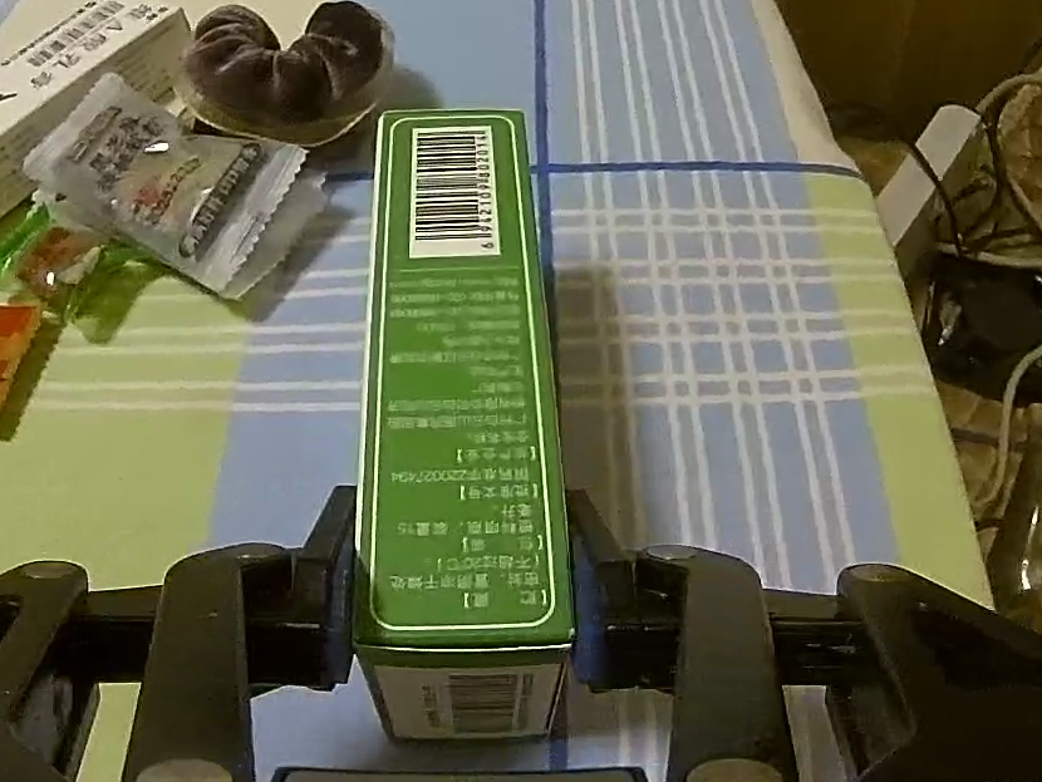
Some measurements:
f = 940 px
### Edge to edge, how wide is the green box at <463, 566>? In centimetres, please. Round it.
3 cm

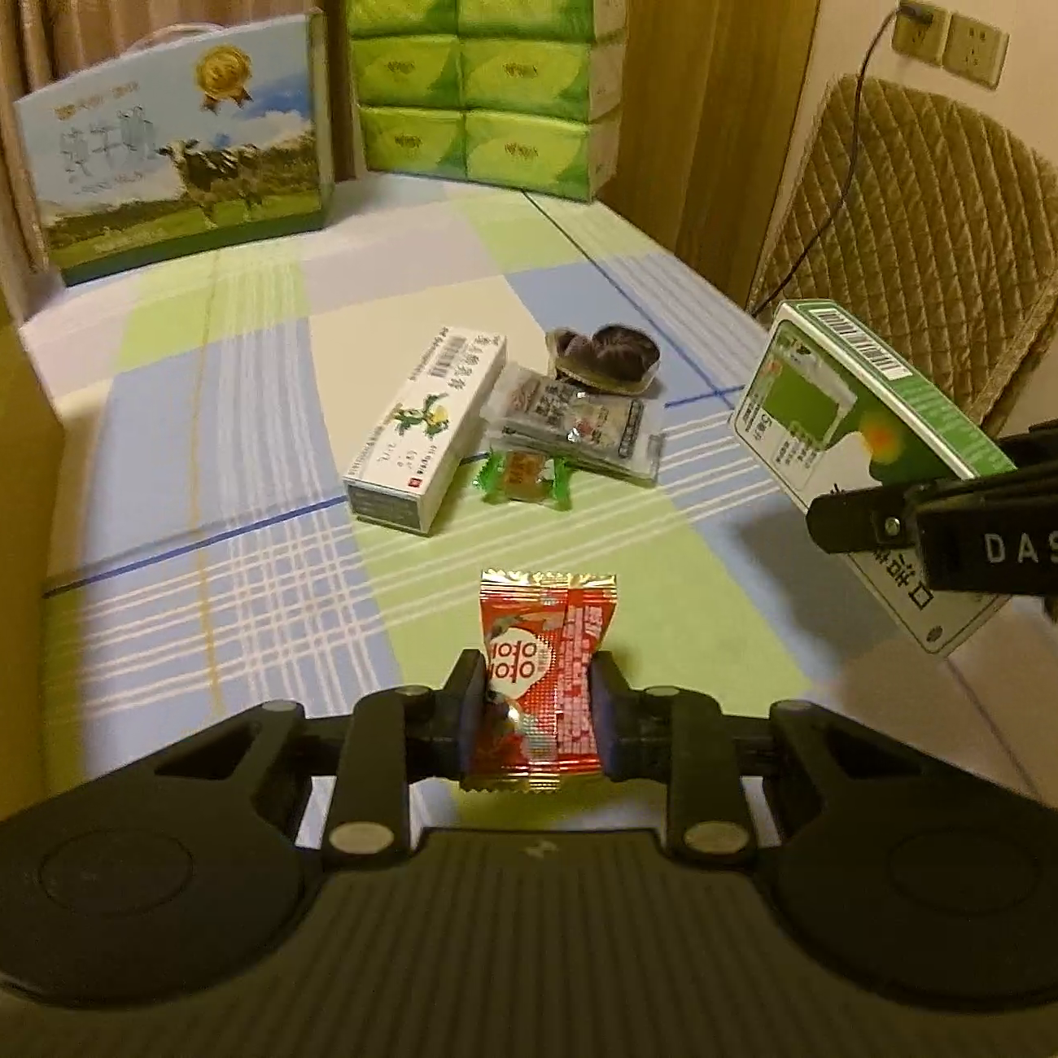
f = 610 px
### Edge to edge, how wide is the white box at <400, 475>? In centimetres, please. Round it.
4 cm

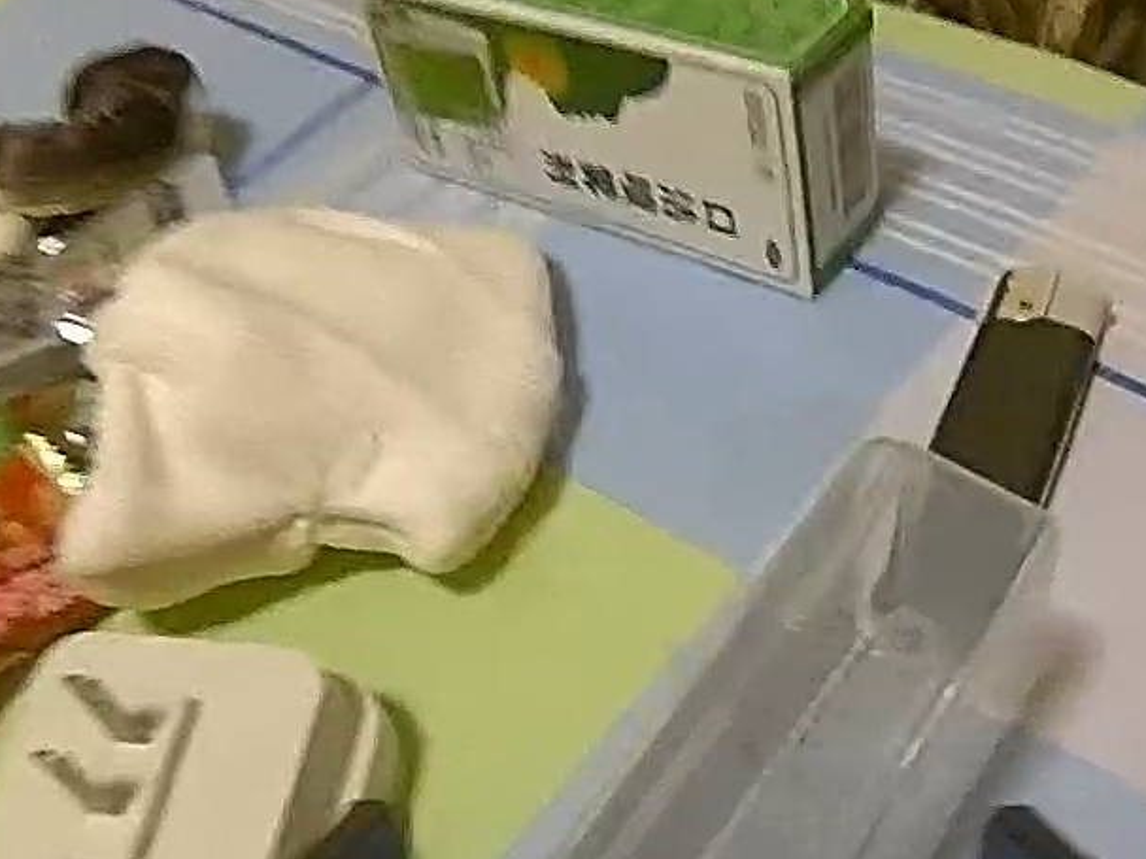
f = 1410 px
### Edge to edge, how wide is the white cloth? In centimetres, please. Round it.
8 cm

